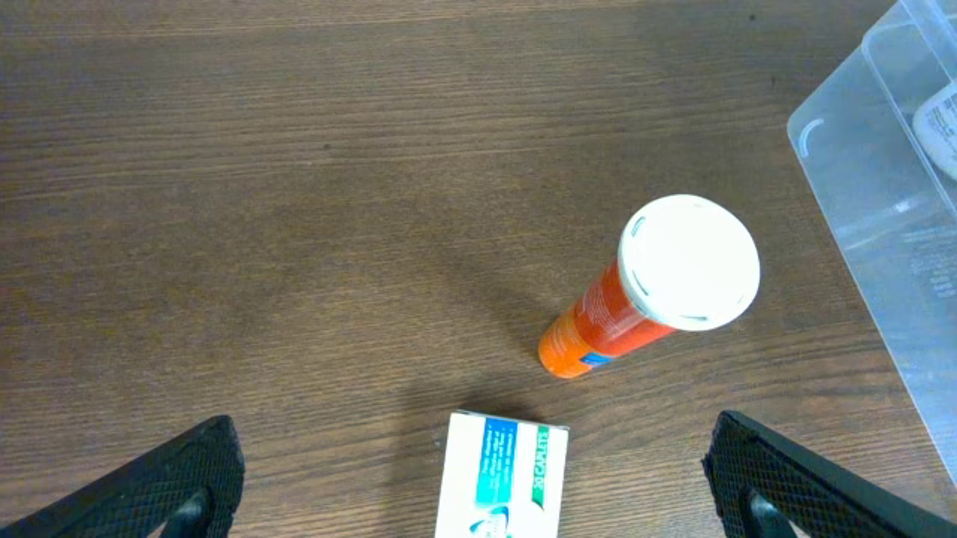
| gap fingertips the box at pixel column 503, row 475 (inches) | 5 |
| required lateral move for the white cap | right |
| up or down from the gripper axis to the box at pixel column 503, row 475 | down |
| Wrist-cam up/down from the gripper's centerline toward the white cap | up |
